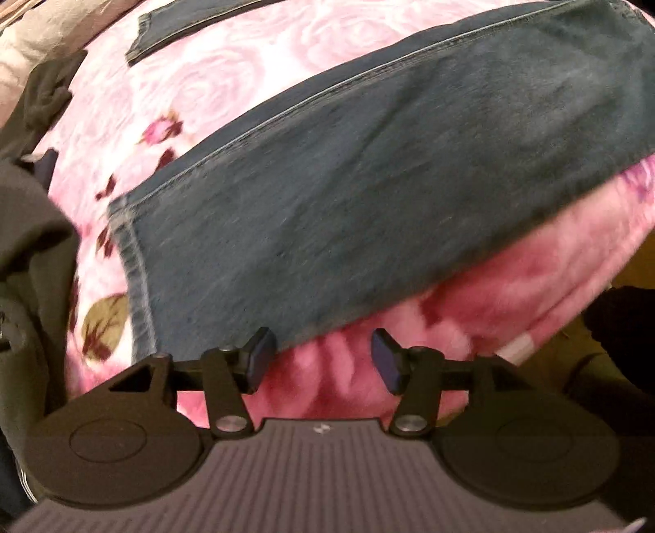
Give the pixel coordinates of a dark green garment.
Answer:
(28, 229)

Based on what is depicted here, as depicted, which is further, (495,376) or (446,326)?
(446,326)

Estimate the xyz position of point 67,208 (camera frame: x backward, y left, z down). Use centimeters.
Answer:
(-23.6, 27.7, -6.6)

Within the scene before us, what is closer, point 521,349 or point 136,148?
point 521,349

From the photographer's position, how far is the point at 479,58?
181mm

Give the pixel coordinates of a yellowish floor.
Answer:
(573, 344)

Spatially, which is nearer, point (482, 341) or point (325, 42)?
point (482, 341)

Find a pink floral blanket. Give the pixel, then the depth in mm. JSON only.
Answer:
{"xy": [213, 81], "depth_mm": 228}

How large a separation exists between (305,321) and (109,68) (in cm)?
45.4

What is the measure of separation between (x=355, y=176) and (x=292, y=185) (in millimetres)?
40

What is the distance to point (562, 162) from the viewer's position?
0.15 m

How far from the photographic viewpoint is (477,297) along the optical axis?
158mm

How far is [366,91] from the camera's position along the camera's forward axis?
19.4 cm

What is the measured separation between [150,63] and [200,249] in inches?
10.94

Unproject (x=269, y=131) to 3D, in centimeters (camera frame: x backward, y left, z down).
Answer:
(-20.1, 4.0, -9.9)

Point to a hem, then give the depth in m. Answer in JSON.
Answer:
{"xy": [135, 270], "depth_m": 0.197}

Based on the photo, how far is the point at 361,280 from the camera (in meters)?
0.17

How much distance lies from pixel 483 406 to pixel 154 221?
22.9 centimetres

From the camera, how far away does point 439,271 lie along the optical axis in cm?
16.3

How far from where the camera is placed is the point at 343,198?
0.593 ft

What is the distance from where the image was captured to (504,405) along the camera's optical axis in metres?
0.06
